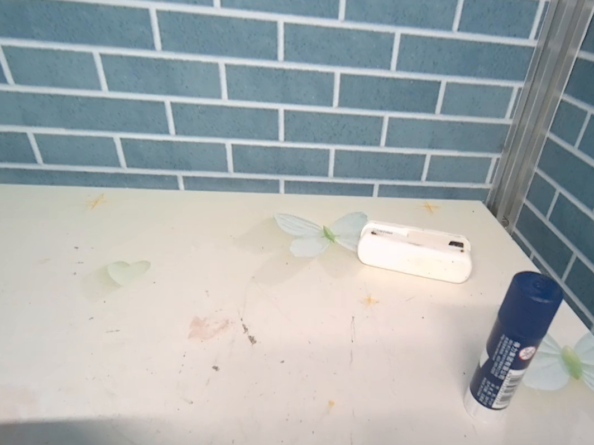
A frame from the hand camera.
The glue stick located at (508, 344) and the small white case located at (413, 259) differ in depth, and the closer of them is the glue stick.
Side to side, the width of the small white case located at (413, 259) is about 4.2 cm.
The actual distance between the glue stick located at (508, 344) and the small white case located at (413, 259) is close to 14.4 cm.
